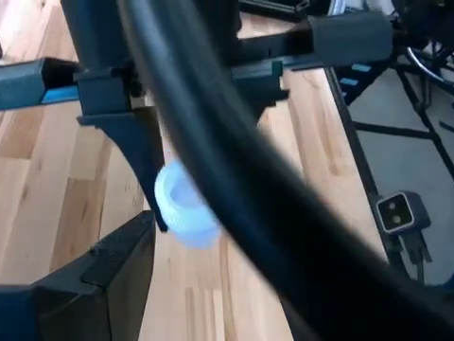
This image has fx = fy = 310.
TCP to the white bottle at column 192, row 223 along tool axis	20mm
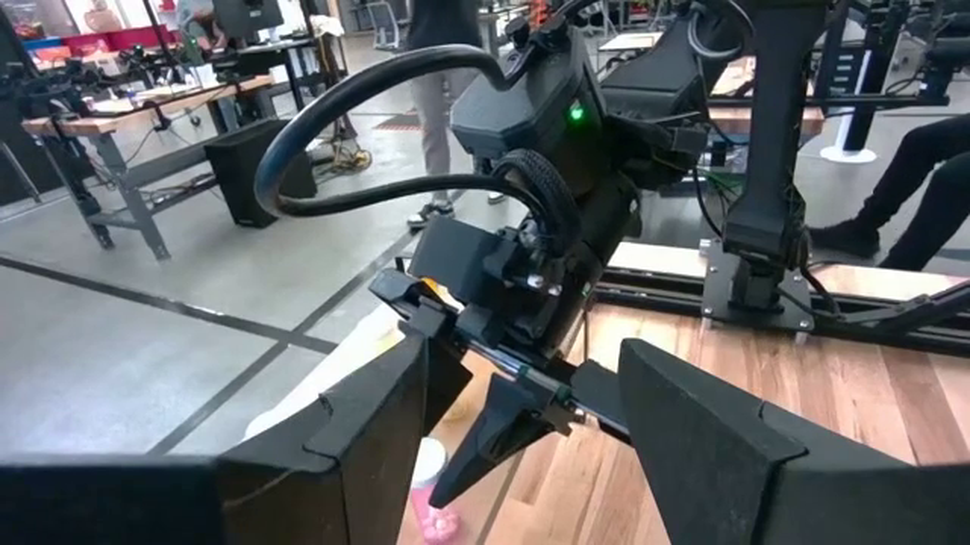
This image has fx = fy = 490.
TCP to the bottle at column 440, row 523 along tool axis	123mm
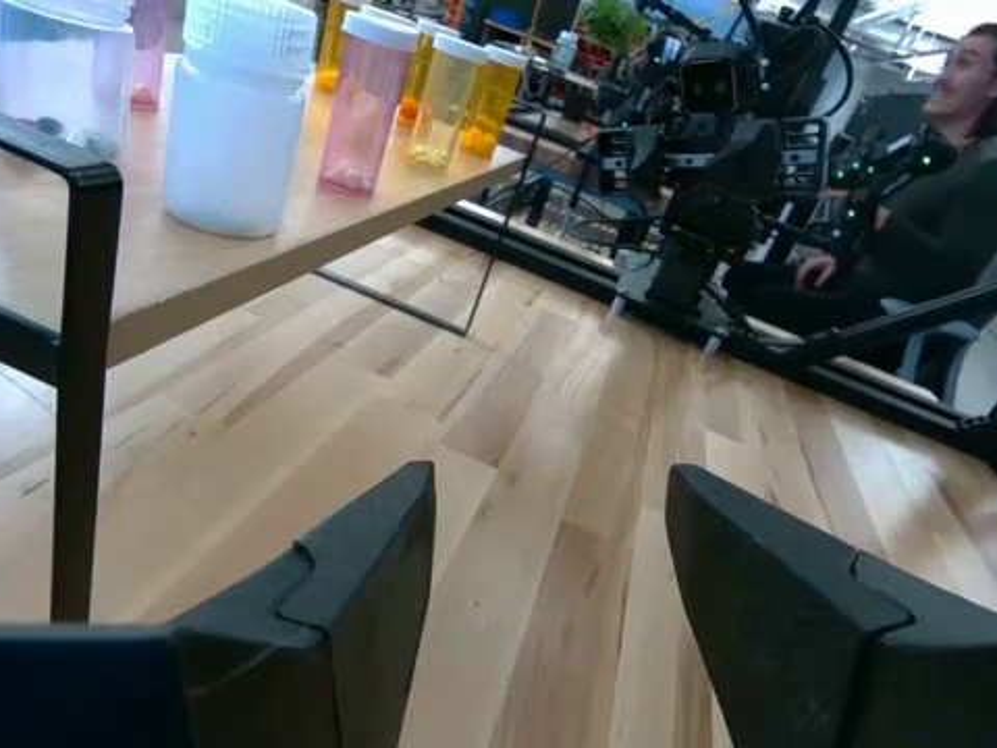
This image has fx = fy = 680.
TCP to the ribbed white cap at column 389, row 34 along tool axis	162mm
